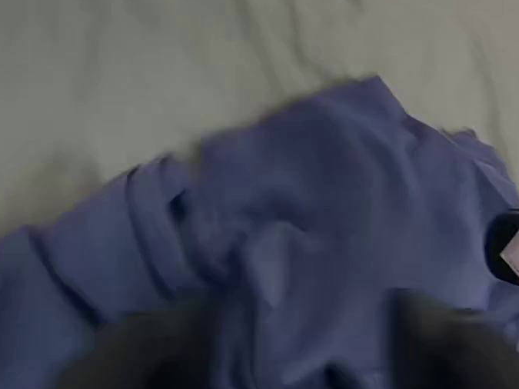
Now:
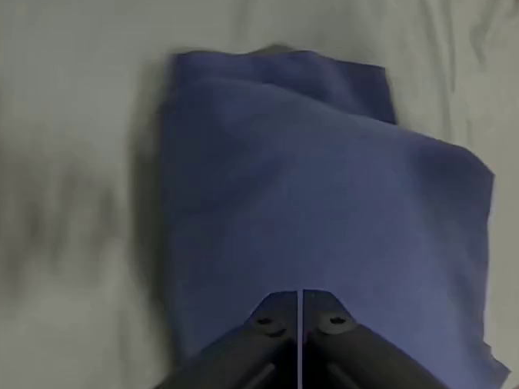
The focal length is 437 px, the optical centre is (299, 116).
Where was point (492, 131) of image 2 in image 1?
[393, 80]
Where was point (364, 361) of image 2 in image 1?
on the gripper
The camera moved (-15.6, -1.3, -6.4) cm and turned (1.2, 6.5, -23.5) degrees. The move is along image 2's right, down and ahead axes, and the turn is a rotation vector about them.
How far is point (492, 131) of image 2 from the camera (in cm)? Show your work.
In image 1: (393, 80)
Lens distortion: too large to triangulate
Depth ≈ 41.8 cm
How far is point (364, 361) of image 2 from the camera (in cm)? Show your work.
In image 1: it moves with the camera, so can't triangulate
Depth ≈ 7.4 cm
